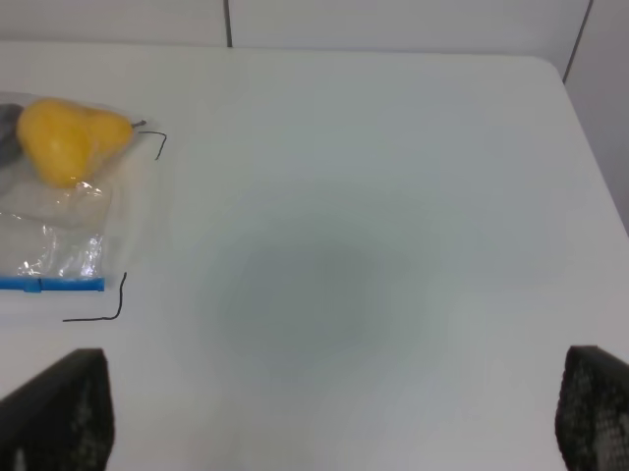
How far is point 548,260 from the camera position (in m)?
0.477

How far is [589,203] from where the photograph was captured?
1.709 ft

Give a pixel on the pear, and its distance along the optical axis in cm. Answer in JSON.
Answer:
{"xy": [66, 137], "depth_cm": 49.5}

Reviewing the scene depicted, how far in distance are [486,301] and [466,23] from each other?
0.344m

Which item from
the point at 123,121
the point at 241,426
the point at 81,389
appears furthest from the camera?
the point at 123,121

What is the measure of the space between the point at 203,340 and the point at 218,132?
0.750 feet

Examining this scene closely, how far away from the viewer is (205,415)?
38.7 centimetres

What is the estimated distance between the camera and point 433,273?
0.466m

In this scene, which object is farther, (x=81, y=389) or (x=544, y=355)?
(x=544, y=355)

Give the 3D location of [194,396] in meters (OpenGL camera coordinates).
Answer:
(-0.080, -0.106, -0.395)

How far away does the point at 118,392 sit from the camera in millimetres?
396

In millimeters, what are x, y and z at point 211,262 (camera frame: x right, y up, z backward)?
(-83, -21, -471)

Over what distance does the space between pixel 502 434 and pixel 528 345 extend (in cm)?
7.2

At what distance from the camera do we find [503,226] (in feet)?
1.644

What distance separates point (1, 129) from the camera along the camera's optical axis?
20.78 inches

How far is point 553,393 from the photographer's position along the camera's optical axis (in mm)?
401

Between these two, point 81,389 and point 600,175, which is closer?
point 81,389

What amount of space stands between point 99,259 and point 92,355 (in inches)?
14.82
